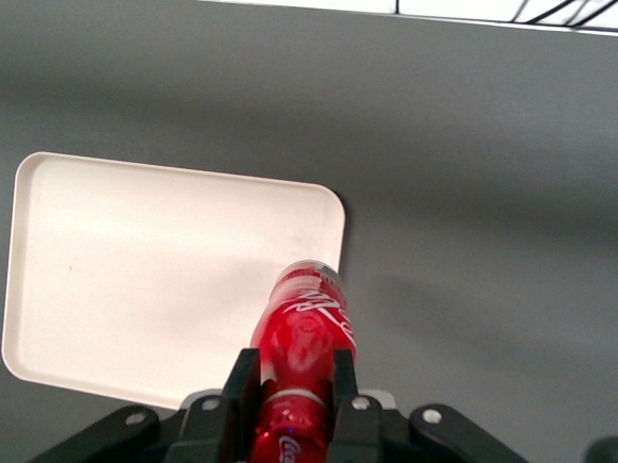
does the tray at <152, 263> exceed 30 centimeters in distance from the camera
(yes/no)
yes

Estimate how far the coke bottle at <304, 327> lies from the tray at <152, 263> in the physical scene. Measure in cm.
34 centimeters

Depth estimate for the point at <79, 83>, please. Measure in cm.
46 centimeters

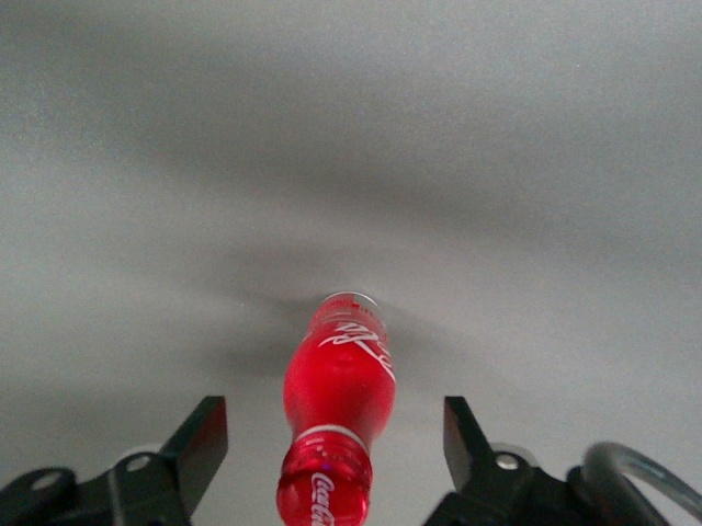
does the point at <428, 197> exceed 12 centimeters in distance from the camera
(yes/no)
yes

Estimate how far the small red coke bottle at <335, 411> lies from the point at <428, 197> in the physical scene. Measure in cm.
18 centimeters

Depth estimate for the small red coke bottle at <335, 411>, please. Measure in cm.
14 centimeters

